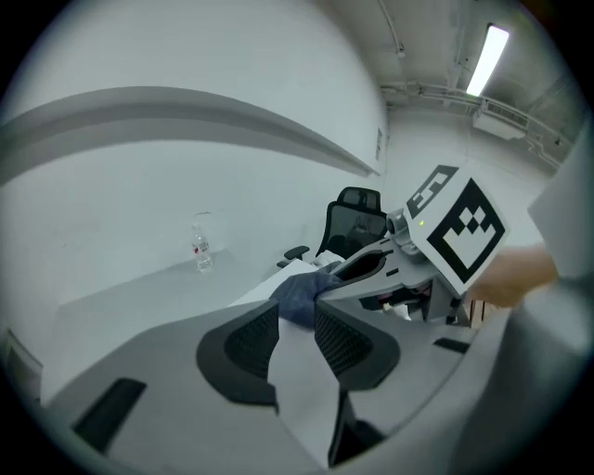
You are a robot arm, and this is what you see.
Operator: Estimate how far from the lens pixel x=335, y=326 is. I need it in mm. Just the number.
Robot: 74
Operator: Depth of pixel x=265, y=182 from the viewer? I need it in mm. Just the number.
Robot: 822
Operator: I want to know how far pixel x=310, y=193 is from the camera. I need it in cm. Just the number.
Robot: 118.6
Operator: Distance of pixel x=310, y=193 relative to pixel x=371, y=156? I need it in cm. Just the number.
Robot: 138.9
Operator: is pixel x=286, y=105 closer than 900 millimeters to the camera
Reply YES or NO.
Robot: YES.
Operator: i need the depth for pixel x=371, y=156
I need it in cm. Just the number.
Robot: 175.7
